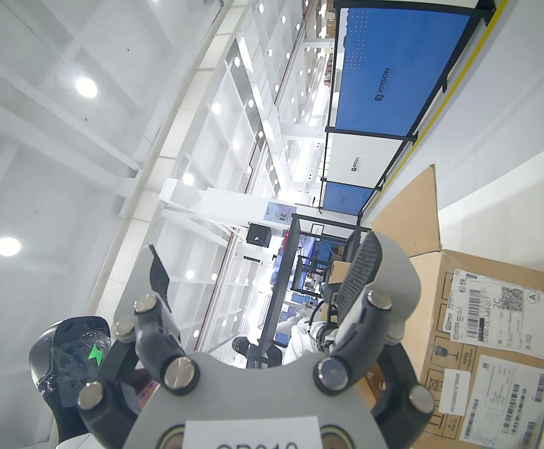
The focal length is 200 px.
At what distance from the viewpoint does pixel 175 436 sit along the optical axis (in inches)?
1.82

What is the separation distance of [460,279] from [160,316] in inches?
12.11

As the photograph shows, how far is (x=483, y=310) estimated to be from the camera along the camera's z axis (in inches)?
8.42

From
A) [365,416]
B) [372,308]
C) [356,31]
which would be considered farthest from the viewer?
[356,31]

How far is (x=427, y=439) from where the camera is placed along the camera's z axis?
20.4cm

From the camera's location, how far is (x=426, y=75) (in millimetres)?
1857

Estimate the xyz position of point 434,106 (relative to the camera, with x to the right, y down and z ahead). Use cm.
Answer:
(188.3, -130.0, 211.9)

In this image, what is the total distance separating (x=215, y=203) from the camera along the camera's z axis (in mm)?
4142

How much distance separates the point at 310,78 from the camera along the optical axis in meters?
6.311

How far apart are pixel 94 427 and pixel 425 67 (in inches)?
111.26

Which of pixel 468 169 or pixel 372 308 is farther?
pixel 468 169

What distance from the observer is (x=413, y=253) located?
305 mm

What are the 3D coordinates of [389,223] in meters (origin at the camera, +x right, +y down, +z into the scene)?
(0.256, 0.003, 0.419)

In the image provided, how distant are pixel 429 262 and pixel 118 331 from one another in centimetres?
31.9

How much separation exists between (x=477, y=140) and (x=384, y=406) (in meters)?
2.025

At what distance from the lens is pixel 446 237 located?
48.6 cm

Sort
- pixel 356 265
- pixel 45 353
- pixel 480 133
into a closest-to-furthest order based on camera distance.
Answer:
pixel 356 265, pixel 45 353, pixel 480 133

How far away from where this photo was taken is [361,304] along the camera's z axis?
7.3 cm

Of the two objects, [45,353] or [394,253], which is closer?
[394,253]

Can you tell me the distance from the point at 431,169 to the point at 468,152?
1.762 m

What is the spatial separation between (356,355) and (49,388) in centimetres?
64.6

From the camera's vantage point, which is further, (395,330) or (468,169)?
(468,169)

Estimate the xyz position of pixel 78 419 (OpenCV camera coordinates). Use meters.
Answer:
(-0.381, 0.401, 0.376)
